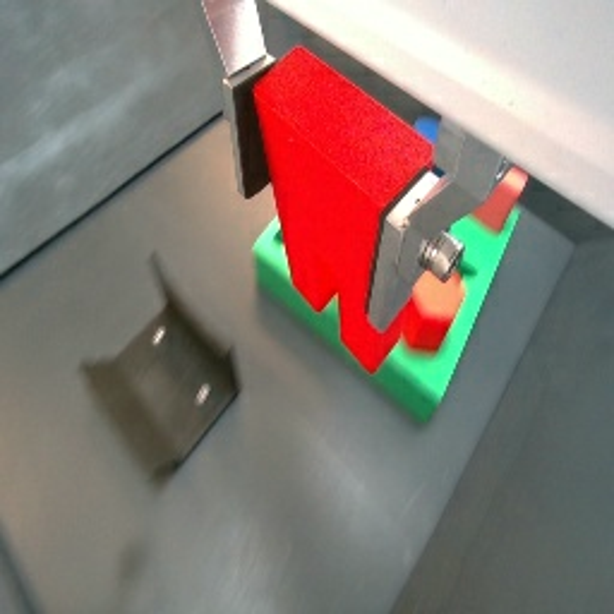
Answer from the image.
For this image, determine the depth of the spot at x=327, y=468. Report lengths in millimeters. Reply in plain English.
The camera sees the spot at x=327, y=468 at a depth of 370 mm.

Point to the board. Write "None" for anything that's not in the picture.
x=435, y=375

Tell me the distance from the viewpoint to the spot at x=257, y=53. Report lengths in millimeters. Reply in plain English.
The image puts the spot at x=257, y=53 at a depth of 139 mm.

